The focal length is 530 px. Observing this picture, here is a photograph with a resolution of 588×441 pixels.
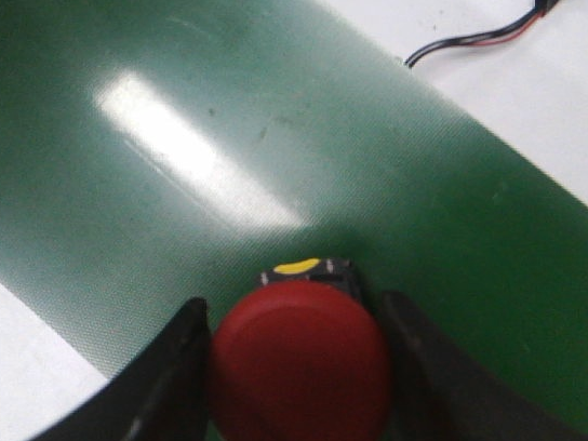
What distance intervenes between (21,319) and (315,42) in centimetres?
18.7

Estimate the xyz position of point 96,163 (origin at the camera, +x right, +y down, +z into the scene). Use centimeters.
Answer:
(-6.9, -2.0, 18.6)

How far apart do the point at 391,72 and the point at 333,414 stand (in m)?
0.13

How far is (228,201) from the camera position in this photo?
185 millimetres

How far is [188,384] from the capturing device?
0.08m

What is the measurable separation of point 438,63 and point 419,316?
186 mm

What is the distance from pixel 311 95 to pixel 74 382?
0.17 meters

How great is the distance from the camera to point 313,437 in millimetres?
94

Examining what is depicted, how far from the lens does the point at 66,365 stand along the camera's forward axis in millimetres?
254

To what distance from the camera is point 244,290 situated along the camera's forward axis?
0.601ft

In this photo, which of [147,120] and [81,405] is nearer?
[81,405]

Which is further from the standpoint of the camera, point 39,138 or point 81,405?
point 39,138

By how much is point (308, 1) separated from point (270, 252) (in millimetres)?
91

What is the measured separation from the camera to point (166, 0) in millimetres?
188

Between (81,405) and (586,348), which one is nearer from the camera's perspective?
(81,405)

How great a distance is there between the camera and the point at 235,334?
0.321 feet

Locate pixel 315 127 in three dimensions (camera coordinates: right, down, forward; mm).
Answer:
(7, -33, 186)

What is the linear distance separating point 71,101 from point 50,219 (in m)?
0.04

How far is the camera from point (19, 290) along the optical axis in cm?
18.4

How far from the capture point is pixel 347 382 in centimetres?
9.4

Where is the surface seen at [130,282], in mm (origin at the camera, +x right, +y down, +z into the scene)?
(-56, 21, 184)
